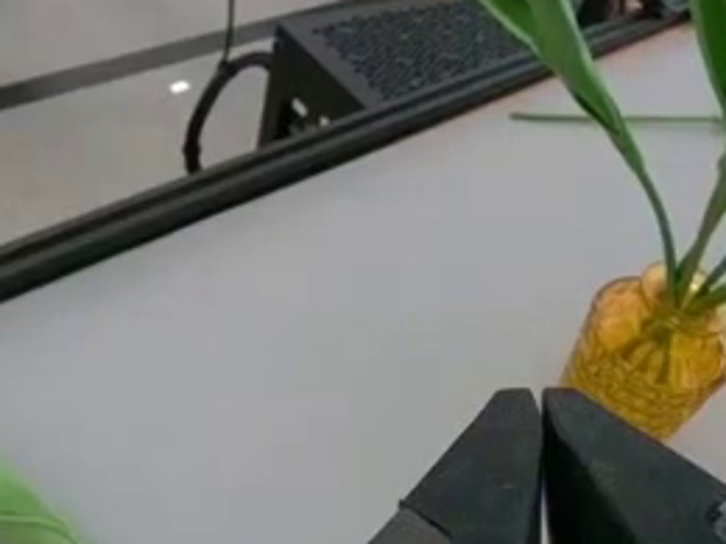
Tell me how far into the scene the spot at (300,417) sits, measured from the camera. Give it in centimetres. About 43.3cm
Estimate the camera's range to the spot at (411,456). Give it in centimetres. About 43.1cm
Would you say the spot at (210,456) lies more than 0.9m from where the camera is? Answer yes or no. No
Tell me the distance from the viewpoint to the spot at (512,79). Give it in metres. About 0.686m
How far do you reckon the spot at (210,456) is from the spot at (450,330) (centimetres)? About 15.2cm
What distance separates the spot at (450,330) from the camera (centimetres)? About 49.4cm
